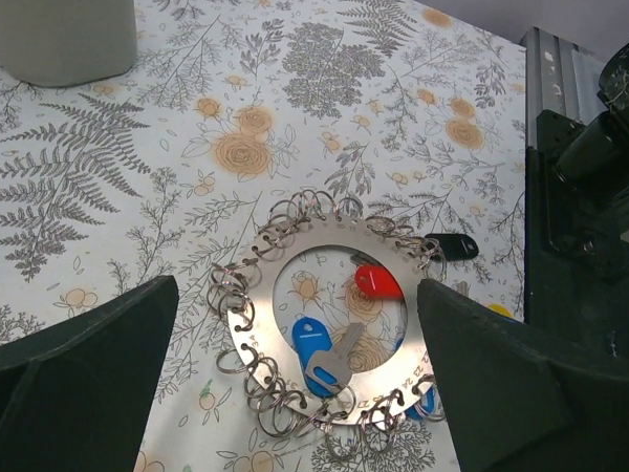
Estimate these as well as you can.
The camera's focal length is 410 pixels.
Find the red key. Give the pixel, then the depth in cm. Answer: (376, 282), 26.6cm
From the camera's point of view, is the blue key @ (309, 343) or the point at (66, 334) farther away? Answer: the blue key @ (309, 343)
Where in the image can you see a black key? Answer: (452, 245)
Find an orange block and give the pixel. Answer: orange block not visible
